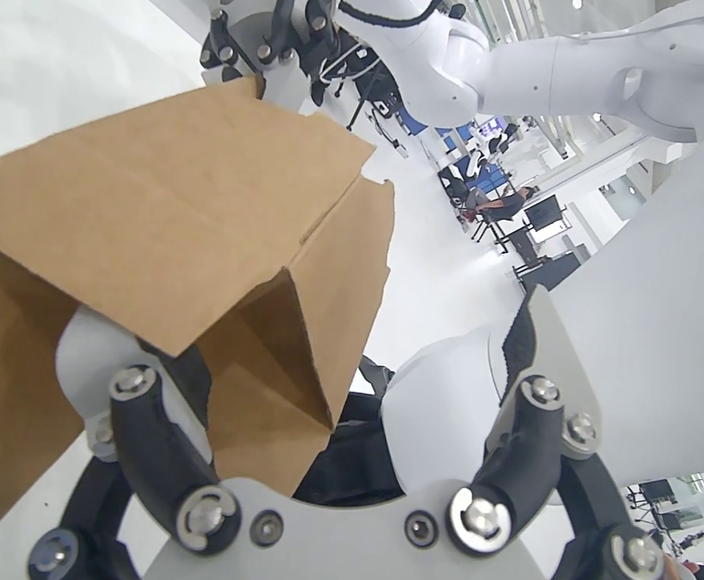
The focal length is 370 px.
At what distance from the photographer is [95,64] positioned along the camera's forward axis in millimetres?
326

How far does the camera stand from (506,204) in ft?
17.024

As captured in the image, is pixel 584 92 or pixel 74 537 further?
pixel 584 92

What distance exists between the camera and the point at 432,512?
0.060m

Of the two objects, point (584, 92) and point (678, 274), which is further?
point (584, 92)

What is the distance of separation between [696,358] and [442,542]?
0.326 meters

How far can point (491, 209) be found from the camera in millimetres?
5176

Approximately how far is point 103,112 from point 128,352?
0.340m

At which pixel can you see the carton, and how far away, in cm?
[153, 210], 10.4 cm

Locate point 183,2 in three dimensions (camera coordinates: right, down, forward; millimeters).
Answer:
(-905, -1532, 1804)

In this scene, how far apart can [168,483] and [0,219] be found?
0.250ft

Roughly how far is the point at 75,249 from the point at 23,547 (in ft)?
0.580

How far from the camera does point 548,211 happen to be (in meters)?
5.483

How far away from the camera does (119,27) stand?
1.229 ft

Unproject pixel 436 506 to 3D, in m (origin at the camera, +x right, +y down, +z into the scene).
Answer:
(0.014, 0.035, 0.060)

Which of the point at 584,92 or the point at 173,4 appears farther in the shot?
the point at 173,4

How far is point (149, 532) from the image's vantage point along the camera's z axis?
0.694ft

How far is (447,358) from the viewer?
0.464 meters
